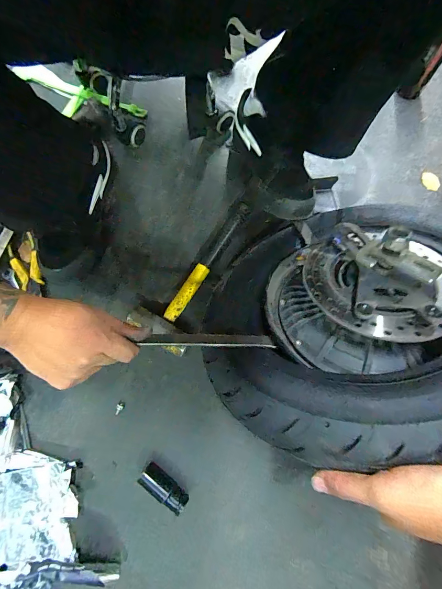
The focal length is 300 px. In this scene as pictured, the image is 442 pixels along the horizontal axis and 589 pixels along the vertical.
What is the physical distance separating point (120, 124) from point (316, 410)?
0.609 m

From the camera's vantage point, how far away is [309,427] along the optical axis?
275 mm

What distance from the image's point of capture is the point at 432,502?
8.78 inches

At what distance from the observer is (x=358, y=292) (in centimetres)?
33.2

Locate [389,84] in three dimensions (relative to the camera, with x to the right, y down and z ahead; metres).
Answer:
(0.233, -0.291, 0.419)

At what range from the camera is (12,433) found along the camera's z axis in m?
0.473

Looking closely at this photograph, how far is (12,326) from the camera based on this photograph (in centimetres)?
29.9

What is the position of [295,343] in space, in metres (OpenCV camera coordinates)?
(0.092, 0.061, 0.375)

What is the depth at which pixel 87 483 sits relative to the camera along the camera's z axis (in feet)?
1.544

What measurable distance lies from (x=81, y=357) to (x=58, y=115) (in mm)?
372

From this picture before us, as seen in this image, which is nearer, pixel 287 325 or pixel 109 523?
pixel 287 325

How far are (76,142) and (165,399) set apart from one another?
0.444m

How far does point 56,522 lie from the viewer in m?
0.444

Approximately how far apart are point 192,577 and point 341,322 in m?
0.429

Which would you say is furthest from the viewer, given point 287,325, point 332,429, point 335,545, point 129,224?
point 129,224

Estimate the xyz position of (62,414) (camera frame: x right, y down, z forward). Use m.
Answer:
(-0.259, 0.197, 0.497)

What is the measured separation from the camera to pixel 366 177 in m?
0.625

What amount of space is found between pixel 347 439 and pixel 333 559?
33.0cm

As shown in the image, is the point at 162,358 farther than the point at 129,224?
No

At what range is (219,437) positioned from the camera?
1.621 ft

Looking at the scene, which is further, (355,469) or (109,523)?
(109,523)

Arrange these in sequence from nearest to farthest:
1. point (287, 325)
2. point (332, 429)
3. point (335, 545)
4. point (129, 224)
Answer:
1. point (332, 429)
2. point (287, 325)
3. point (335, 545)
4. point (129, 224)

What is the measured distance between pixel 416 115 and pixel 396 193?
205 millimetres
